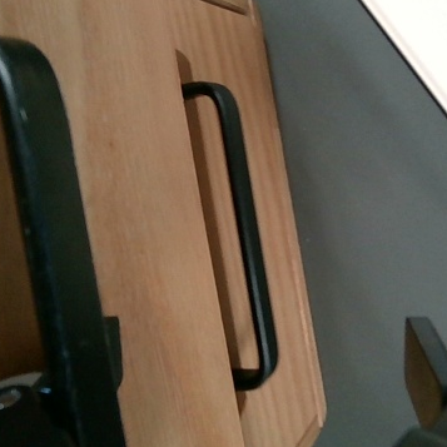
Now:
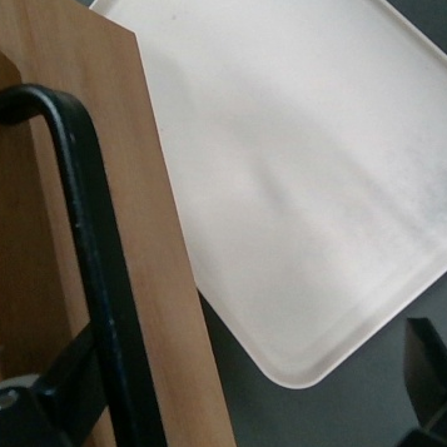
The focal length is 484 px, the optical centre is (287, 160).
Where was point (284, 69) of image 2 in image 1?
out of view
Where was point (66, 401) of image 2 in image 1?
on the gripper
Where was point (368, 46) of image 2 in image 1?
out of view
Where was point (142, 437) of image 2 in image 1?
on the gripper
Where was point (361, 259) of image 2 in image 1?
out of view
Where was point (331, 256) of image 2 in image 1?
out of view
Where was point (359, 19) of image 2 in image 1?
out of view
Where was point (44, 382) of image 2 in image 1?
on the gripper
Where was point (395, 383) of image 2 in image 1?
out of view
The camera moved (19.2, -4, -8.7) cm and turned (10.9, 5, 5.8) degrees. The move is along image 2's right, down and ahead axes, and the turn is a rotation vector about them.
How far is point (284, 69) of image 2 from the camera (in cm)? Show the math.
Match in image 1: out of view, so can't triangulate
Depth ≈ 39.4 cm
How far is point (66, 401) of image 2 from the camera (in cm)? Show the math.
Match in image 1: it moves with the camera, so can't triangulate
Depth ≈ 11.1 cm
